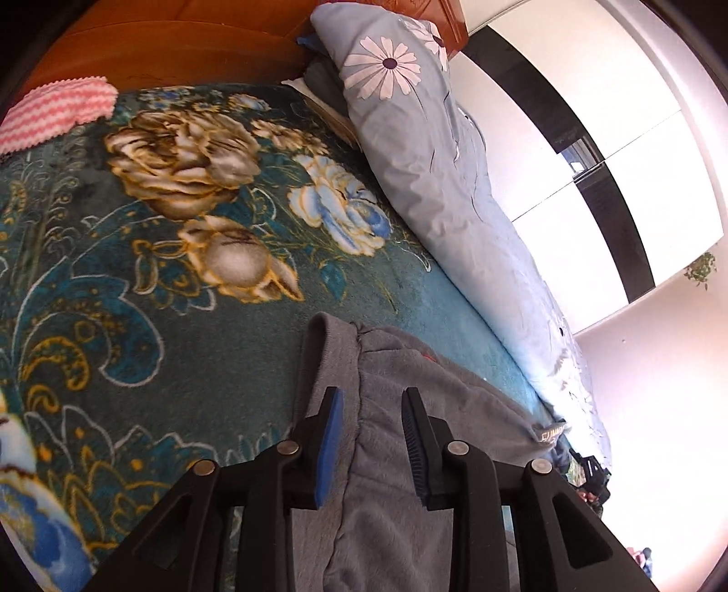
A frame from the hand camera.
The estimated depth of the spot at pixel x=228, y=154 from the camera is 10.7 inches.
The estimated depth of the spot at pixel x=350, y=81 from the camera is 12.9 inches.
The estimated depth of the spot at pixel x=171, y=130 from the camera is 8.6 inches.
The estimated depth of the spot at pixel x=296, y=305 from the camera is 10.3 inches.
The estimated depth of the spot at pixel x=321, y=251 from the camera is 12.6 inches.
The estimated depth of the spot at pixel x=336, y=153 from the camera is 17.7 inches.
